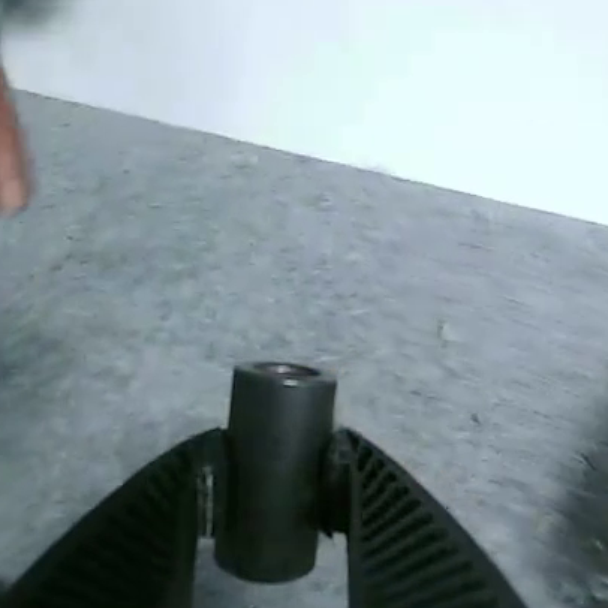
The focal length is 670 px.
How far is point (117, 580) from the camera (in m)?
0.09
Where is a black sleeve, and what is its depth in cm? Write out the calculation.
Pixel: (271, 464)
Opposite edges: (226, 466), (322, 479)
Size in the image = √((322 − 226)² + (479 − 466)²) = 97 px
Actual size ≈ 1.7 cm
Distance = focal length × actual size ÷ size in the image = 670 × 1.7 ÷ 97 = 11.7 cm
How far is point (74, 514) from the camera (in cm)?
24.5
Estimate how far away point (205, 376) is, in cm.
30.6
